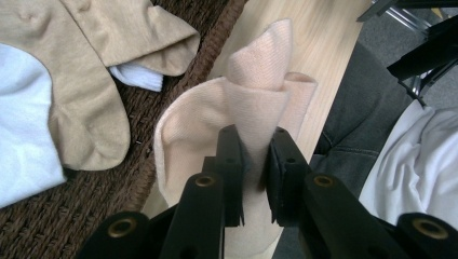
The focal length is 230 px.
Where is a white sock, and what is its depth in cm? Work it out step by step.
Location: (132, 73)
Edges: (109, 68), (161, 81)
Size in pixels = √((161 - 109)² + (81 - 68)²) = 54 px
True size ≈ 4.6 cm
Depth = focal length · true size / size in pixels = 230 · 4.6 / 54 = 19.6 cm
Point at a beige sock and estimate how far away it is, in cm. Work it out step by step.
Location: (132, 30)
Edges: (79, 26), (197, 43)
Size in pixels = √((197 - 79)² + (43 - 26)²) = 119 px
True size ≈ 10.1 cm
Depth = focal length · true size / size in pixels = 230 · 10.1 / 119 = 19.5 cm
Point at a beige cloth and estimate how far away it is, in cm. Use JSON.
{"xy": [258, 98], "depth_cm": 8.8}
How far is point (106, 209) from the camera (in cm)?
20.8
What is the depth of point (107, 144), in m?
0.206
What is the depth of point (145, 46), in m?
0.201
